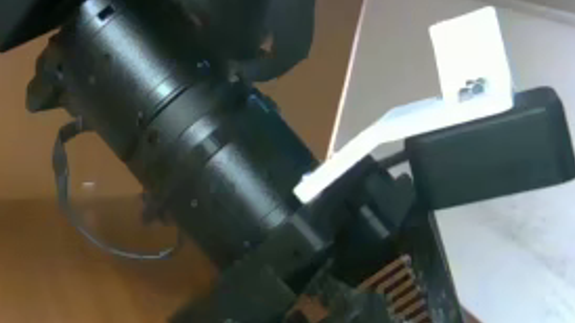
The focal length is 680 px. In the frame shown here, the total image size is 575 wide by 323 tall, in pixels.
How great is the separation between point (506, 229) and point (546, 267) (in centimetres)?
6.8

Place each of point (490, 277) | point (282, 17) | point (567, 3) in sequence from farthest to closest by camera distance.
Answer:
point (490, 277) → point (567, 3) → point (282, 17)

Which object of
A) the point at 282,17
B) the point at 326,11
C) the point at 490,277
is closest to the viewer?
the point at 282,17

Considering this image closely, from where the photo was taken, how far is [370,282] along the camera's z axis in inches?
12.05

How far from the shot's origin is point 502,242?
2.913ft

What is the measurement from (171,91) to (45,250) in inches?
27.54

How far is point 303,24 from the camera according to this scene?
23.5cm

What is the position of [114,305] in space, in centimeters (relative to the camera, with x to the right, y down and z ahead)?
(-20.3, 16.9, 77.4)

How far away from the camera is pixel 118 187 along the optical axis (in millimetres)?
1041

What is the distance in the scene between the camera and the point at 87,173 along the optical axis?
100.5cm

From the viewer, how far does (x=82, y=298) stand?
773 millimetres

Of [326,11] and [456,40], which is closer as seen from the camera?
[456,40]

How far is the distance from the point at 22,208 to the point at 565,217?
0.694 m

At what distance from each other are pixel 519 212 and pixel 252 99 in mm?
686

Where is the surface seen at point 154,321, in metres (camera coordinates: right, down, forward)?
(-0.153, 0.185, 0.763)

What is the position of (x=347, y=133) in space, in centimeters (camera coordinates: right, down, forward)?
(9.0, -4.4, 117.4)

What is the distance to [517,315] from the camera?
0.865 metres

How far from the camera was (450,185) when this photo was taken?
8.50 inches

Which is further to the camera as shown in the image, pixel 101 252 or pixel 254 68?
pixel 101 252

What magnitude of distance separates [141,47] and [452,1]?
81.1 cm

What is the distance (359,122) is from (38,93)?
920 millimetres

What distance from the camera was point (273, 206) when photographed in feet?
0.751

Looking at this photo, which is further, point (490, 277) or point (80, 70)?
point (490, 277)
